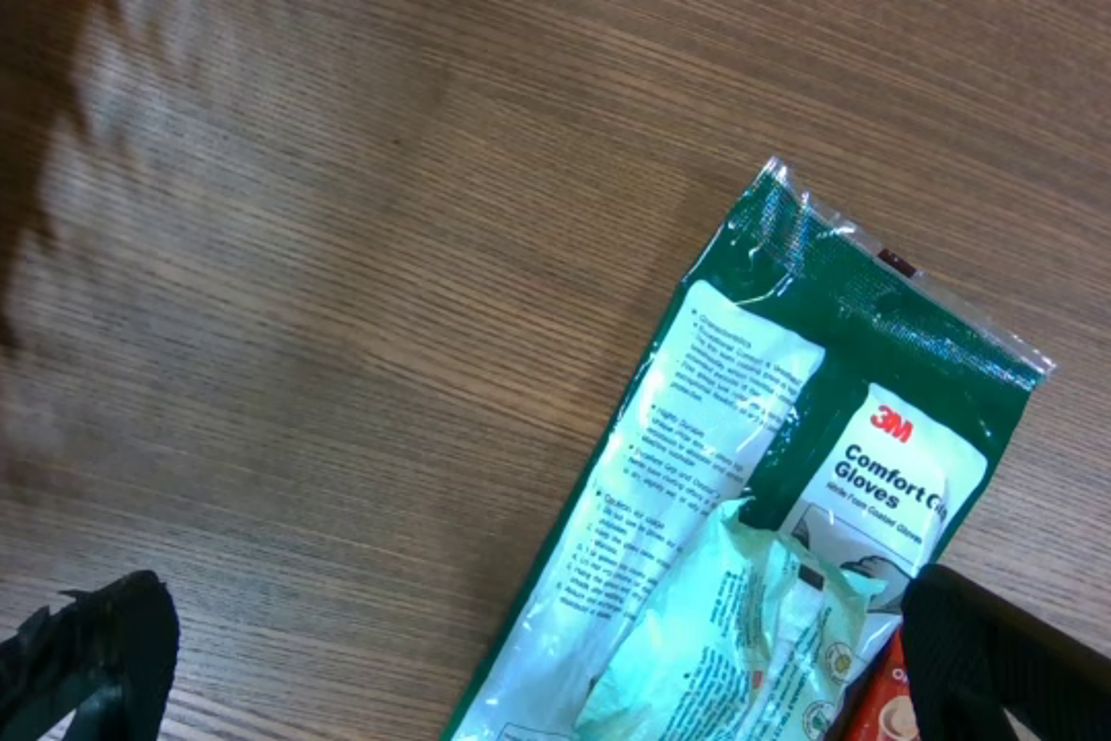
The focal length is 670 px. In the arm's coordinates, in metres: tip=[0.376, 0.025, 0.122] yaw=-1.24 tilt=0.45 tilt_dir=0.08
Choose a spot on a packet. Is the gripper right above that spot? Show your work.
Packet: at (811, 336)
Where the gripper would land: (503, 460)
Gap right in the image ≈ 0.104 m
Gap up in the image ≈ 0.044 m
Image right, in the arm's axes = (cos(yaw), sin(yaw)) = (cos(-1.24), sin(-1.24)) = (0.325, -0.946)
Image up, in the arm's axes = (-sin(yaw), cos(yaw)) = (0.946, 0.325)
Move = gap right × image right + gap up × image up = 0.104 × (0.325, -0.946) + 0.044 × (0.946, 0.325) = (0.075, -0.084) m
Target = tip + move = (0.376, 0.025) + (0.075, -0.084) = (0.451, -0.059) m
Length of the move = √(0.075² + (-0.084)²) = 0.113 m
Lined up (within 0.02 m)? 0.113 ≥ 0.02, so no
